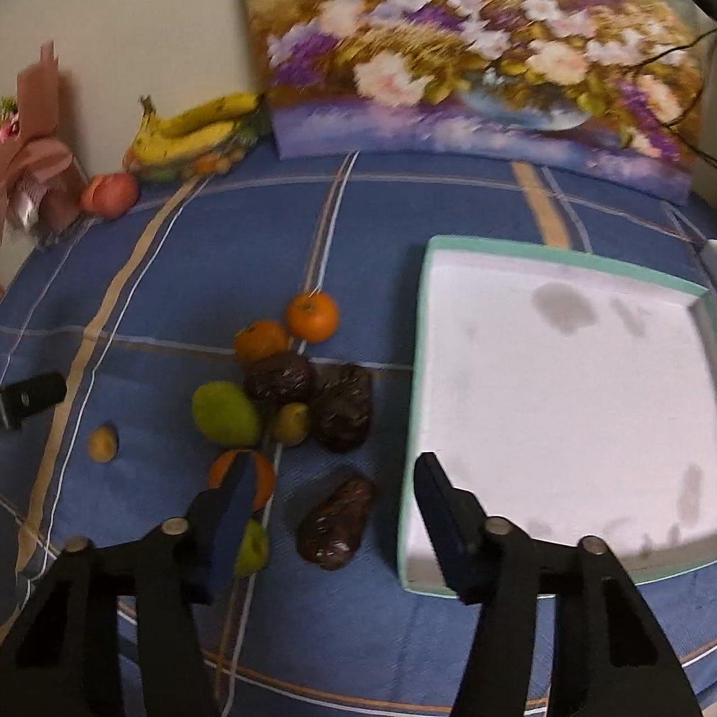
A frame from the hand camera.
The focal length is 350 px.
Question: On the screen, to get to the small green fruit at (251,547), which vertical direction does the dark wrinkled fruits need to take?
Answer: down

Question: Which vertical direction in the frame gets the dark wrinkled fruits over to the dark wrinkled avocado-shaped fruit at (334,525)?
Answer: down

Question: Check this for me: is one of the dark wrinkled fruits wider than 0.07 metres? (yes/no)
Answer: no

